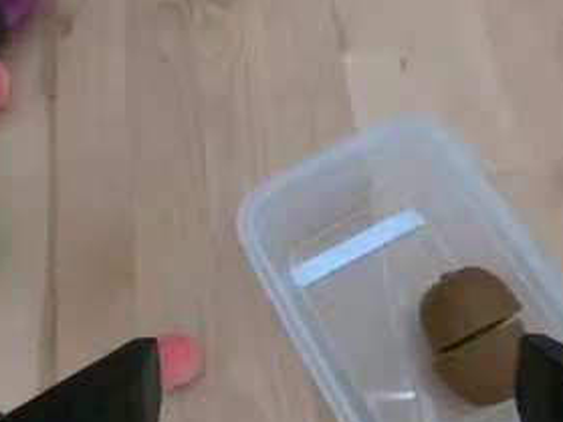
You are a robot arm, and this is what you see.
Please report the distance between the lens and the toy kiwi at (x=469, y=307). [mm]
309mm
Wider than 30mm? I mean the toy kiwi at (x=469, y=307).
yep
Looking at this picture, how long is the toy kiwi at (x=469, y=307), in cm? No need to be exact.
6cm
